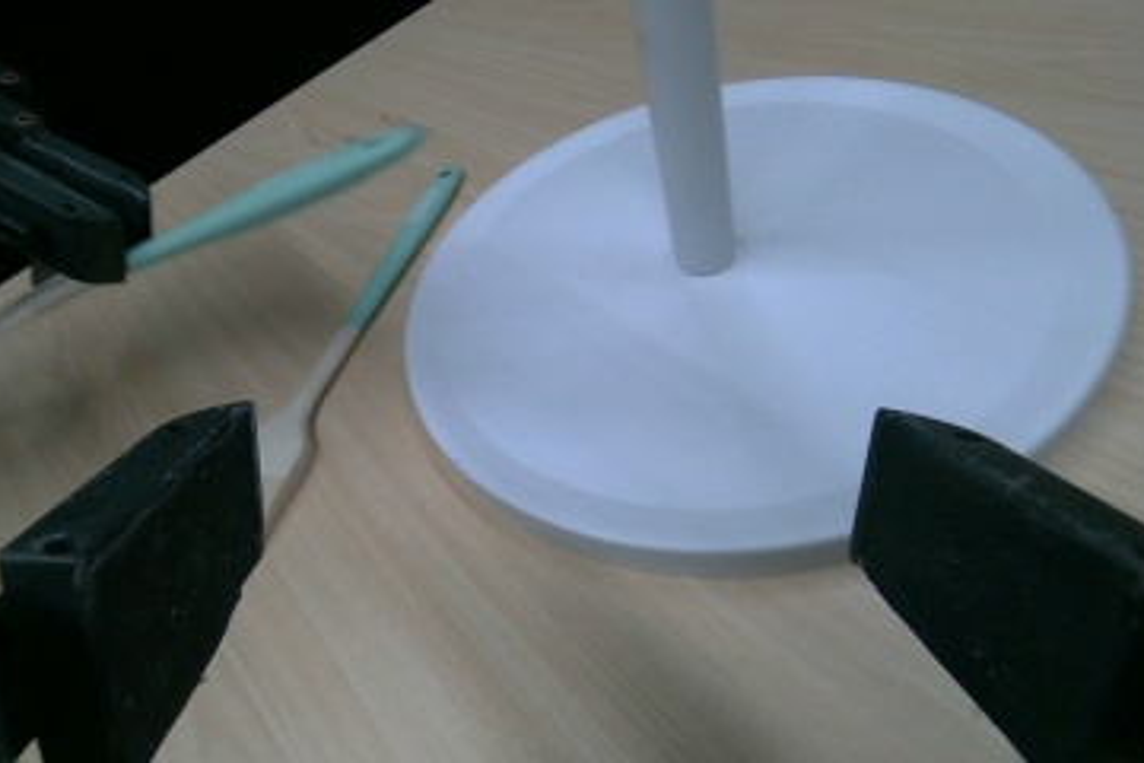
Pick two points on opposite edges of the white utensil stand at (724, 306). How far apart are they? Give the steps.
Real size ≈ 20.2 cm
Edge pixels: (469, 210), (1058, 433)
Apparent size = √((1058 - 469)² + (433 - 210)²) = 630 px
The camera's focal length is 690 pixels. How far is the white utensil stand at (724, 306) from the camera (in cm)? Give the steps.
Depth = focal length × real size / apparent size = 690 × 20.2 / 630 = 22.1 cm
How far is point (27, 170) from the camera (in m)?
0.184
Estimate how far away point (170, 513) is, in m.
0.067
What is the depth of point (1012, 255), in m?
0.185
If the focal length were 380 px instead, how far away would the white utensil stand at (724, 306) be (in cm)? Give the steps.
Depth = focal length × real size / apparent size = 380 × 20.2 / 630 = 12.2 cm
